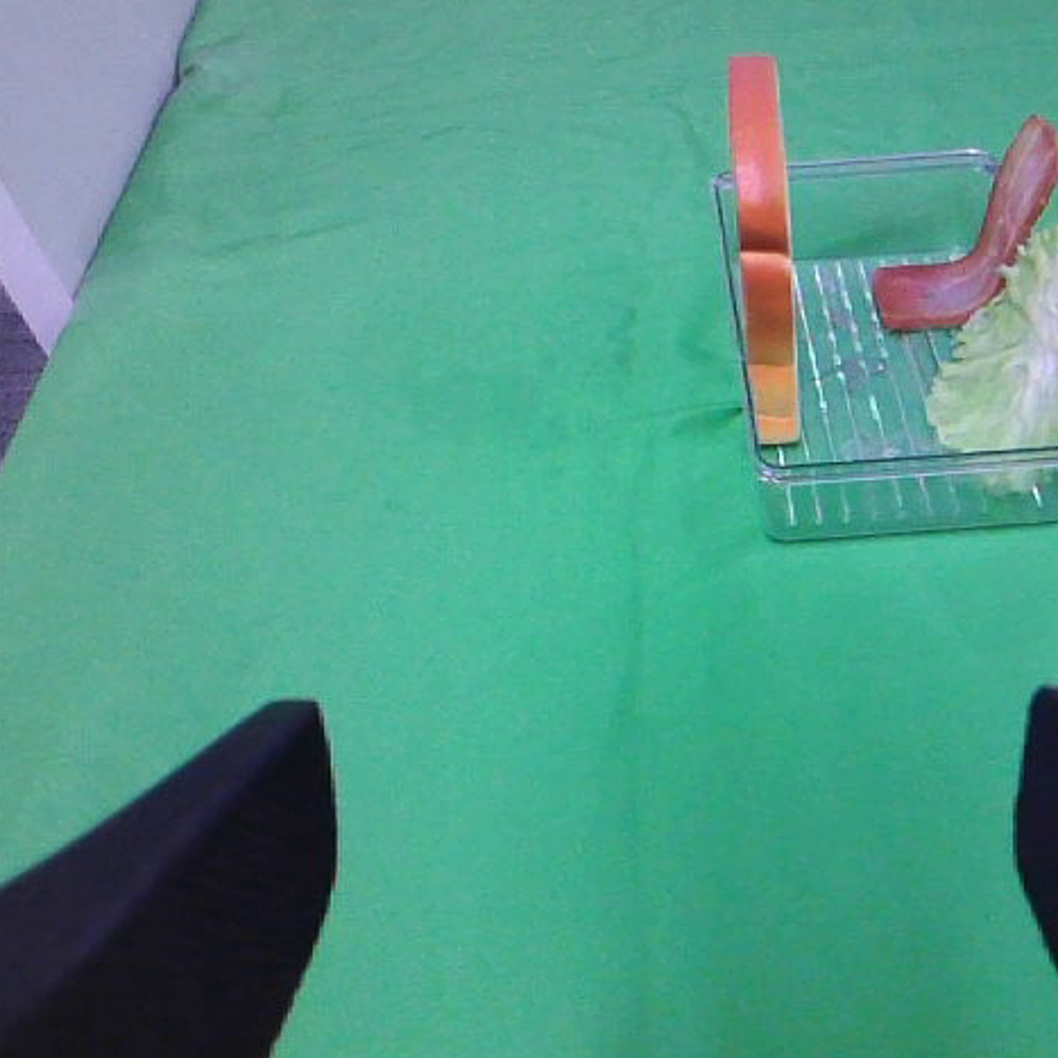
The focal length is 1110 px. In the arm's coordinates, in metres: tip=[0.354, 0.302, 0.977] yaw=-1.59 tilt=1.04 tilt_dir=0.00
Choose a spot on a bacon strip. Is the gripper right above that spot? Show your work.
Bacon strip: pixel (918, 295)
Spot straight below the gripper: below the picture
Gap right in the picture ≈ 0.114 m
Gap up in the picture ≈ 0.348 m
Picture right, in the arm's axes = (cos(yaw), sin(yaw)) = (cos(-1.59), sin(-1.59)) = (-0.019, -1.000)
Picture up, in the arm's axes = (-sin(yaw), cos(yaw)) = (1.000, -0.019)
Move = gap right × picture right + gap up × picture up = 0.114 × (-0.019, -1.000) + 0.348 × (1.000, -0.019) = (0.346, -0.121) m
Target = tip + move = (0.354, 0.302) + (0.346, -0.121) = (0.700, 0.181) m
Length of the move = √(0.346² + (-0.121)²) = 0.367 m
Lined up (within 0.02 m)? 0.367 ≥ 0.02, so no
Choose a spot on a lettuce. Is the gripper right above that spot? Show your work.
Lettuce: pixel (1050, 359)
Spot straight below the gripper: below the picture
Gap right in the picture ≈ 0.151 m
Gap up in the picture ≈ 0.270 m
Picture right, in the arm's axes = (cos(yaw), sin(yaw)) = (cos(-1.59), sin(-1.59)) = (-0.019, -1.000)
Picture up, in the arm's axes = (-sin(yaw), cos(yaw)) = (1.000, -0.019)
Move = gap right × picture right + gap up × picture up = 0.151 × (-0.019, -1.000) + 0.270 × (1.000, -0.019) = (0.267, -0.156) m
Target = tip + move = (0.354, 0.302) + (0.267, -0.156) = (0.621, 0.146) m
Length of the move = √(0.267² + (-0.156)²) = 0.309 m
Lined up (within 0.02 m)? 0.309 ≥ 0.02, so no
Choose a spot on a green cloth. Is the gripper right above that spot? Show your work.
Green cloth: pixel (381, 442)
Spot straight below the gripper: below the picture
Gap right in the picture ≈ -0.128 m
Gap up in the picture ≈ 0.266 m
Picture right, in the arm's axes = (cos(yaw), sin(yaw)) = (cos(-1.59), sin(-1.59)) = (-0.019, -1.000)
Picture up, in the arm's axes = (-sin(yaw), cos(yaw)) = (1.000, -0.019)
Move = gap right × picture right + gap up × picture up = -0.128 × (-0.019, -1.000) + 0.266 × (1.000, -0.019) = (0.268, 0.123) m
Target = tip + move = (0.354, 0.302) + (0.268, 0.123) = (0.622, 0.425) m
Length of the move = √(0.268² + 0.123²) = 0.295 m
Lined up (within 0.02 m)? 0.295 ≥ 0.02, so no
